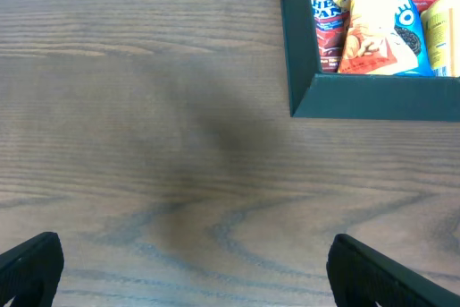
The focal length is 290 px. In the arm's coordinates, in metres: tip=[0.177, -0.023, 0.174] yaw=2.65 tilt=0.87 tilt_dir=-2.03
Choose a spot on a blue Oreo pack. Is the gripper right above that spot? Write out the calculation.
Blue Oreo pack: pixel (407, 19)
Going straight down, the gripper lands at: (198, 264)
Gap right in the image ≈ 0.199 m
Gap up in the image ≈ 0.212 m
Image right, in the arm's axes = (cos(yaw), sin(yaw)) = (cos(2.65), sin(2.65)) = (-0.882, 0.472)
Image up, in the arm's axes = (-sin(yaw), cos(yaw)) = (-0.472, -0.882)
Move = gap right × image right + gap up × image up = 0.199 × (-0.882, 0.472) + 0.212 × (-0.472, -0.882) = (-0.276, -0.093) m
New position = tip + move = (0.177, -0.023) + (-0.276, -0.093) = (-0.099, -0.116) m
Length of the move = √((-0.276)² + (-0.093)²) = 0.291 m
Lined up (within 0.02 m)? 0.291 ≥ 0.02, so no
